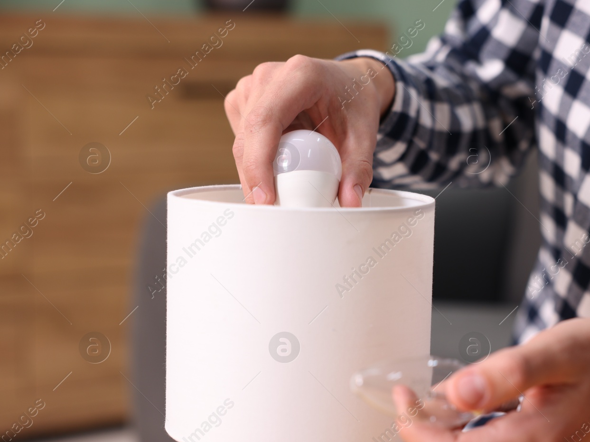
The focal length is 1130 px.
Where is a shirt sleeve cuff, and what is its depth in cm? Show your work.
Pixel: (397, 111)
Endpoints: (385, 54), (400, 159)
Size in the image = sqrt((400 - 385)^2 + (159 - 54)^2) = 106 px
Physical size ≈ 8.2 cm
Depth = focal length * physical size / size in the image = 1130 * 8.2 / 106 = 87.4 cm
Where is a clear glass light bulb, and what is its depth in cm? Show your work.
Pixel: (419, 391)
Endpoints: (354, 375), (518, 409)
Size in the image = sqrt((518 - 354)^2 + (409 - 375)^2) = 167 px
Physical size ≈ 8.8 cm
Depth = focal length * physical size / size in the image = 1130 * 8.8 / 167 = 59.5 cm
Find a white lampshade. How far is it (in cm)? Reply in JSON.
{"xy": [291, 319], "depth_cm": 61.3}
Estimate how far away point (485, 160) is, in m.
1.035
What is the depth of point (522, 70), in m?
1.026
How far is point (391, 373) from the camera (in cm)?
59.3
